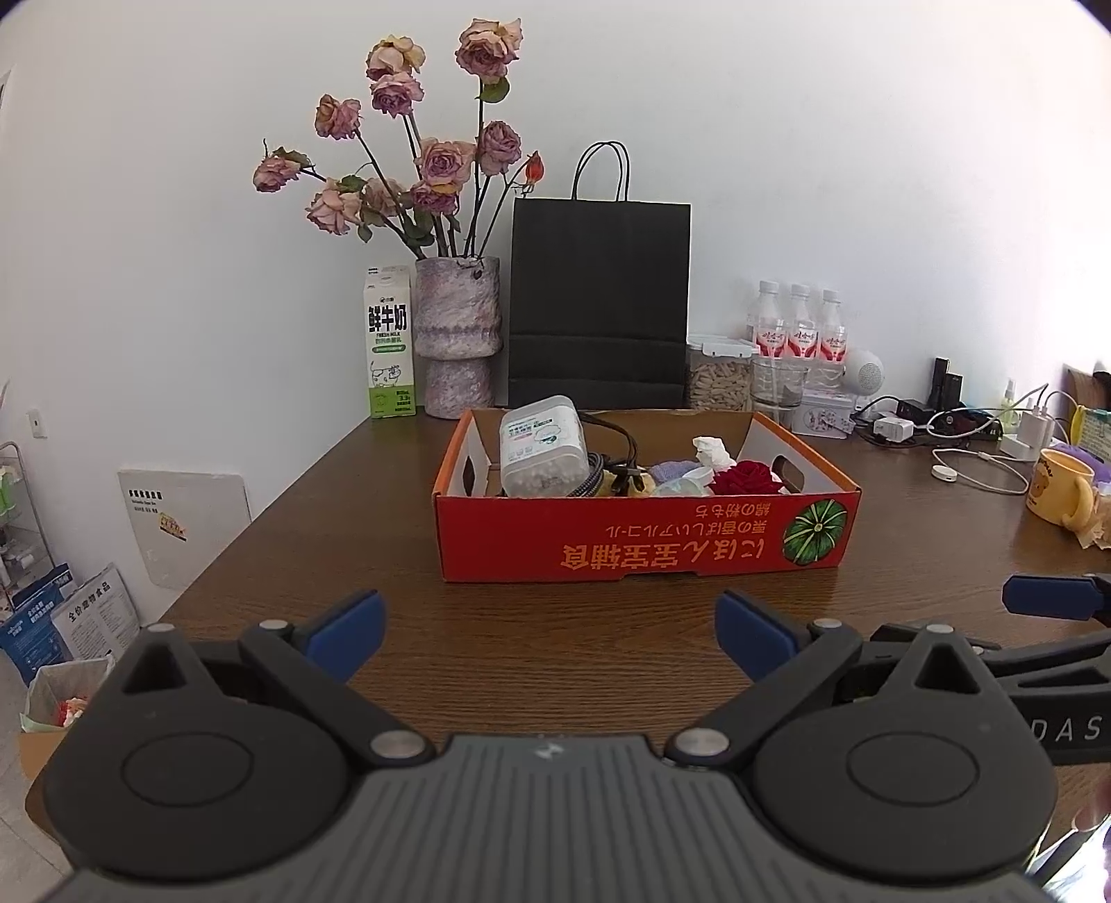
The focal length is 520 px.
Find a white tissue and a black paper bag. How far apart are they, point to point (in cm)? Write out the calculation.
White tissue: at (712, 447), depth ≈ 45.0 cm
Black paper bag: at (600, 305), depth ≈ 69.8 cm
Offset across the image ≈ 22.0 cm
Depth offset = 69.8 - 45.0 = 24.8 cm
Total distance = sqrt(offset across the image^2 + depth offset^2) = sqrt(22.0^2 + 24.8^2) = 33.2 cm
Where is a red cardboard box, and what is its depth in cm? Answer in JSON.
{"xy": [646, 540], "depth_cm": 35.8}
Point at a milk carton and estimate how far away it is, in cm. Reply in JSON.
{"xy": [391, 340], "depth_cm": 73.6}
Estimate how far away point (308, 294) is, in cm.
79.9
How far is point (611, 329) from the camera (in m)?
0.708
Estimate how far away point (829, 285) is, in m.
0.769
